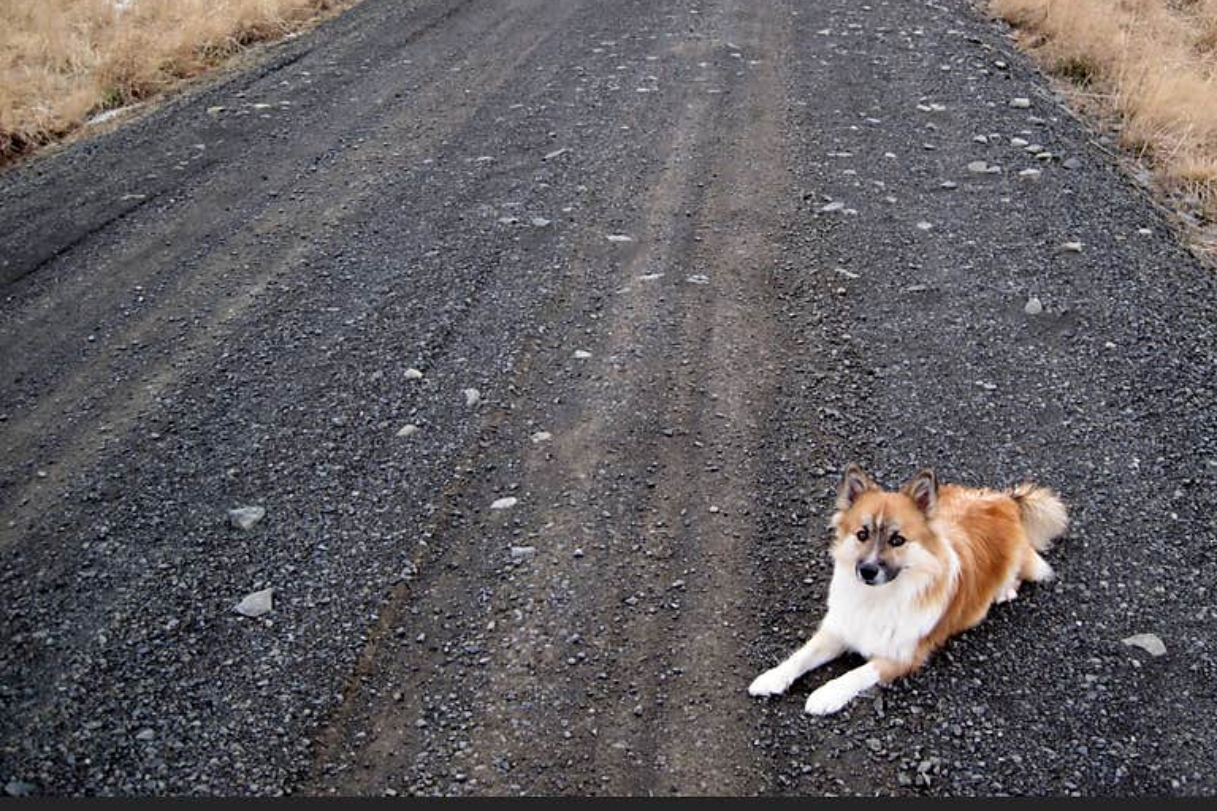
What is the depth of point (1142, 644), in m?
4.14
